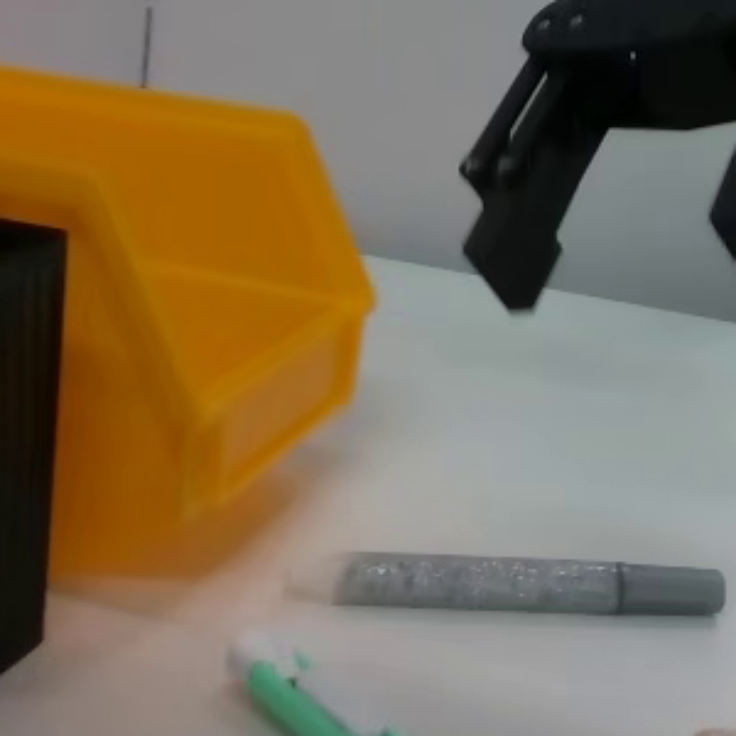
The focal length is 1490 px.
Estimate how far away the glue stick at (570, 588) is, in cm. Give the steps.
True size ≈ 12.8 cm
Opposite edges: (293, 576), (724, 595)
Size in the image = √((724 - 293)² + (595 - 576)²) = 431 px
Distance = focal length × true size / size in the image = 1490 × 12.8 / 431 = 44.3 cm
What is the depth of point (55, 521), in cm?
42.4
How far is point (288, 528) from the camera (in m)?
0.48
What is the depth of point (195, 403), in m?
0.40
